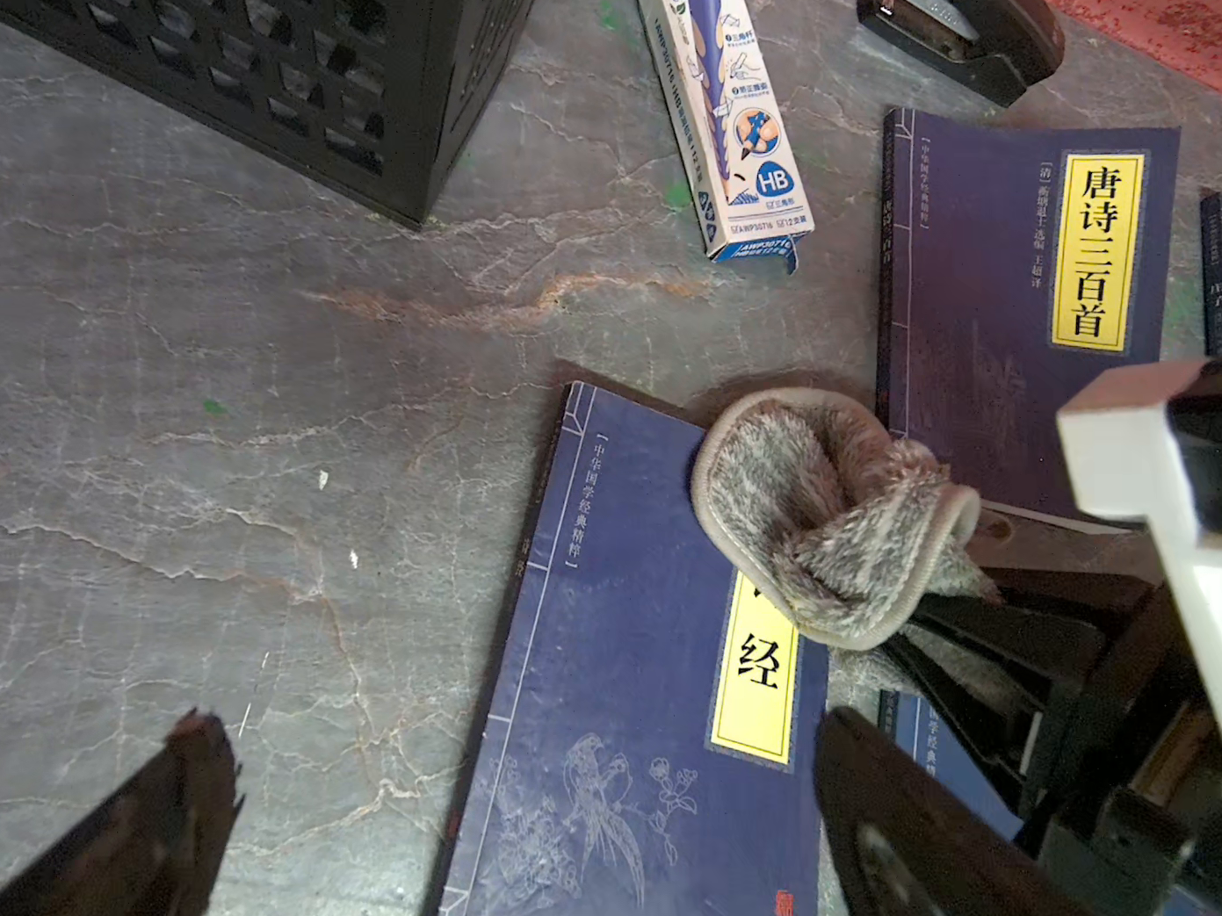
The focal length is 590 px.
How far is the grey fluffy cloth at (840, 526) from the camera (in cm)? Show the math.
Actual size ≈ 8.1 cm
Edge pixels: (756, 592), (934, 455)
Apparent size = √((934 − 756)² + (592 − 455)²) = 225 px
Depth = focal length × actual size / apparent size = 590 × 8.1 / 225 = 21.2 cm
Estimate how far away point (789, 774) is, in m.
0.225
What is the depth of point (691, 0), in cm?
28.0
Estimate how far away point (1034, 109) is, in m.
0.346
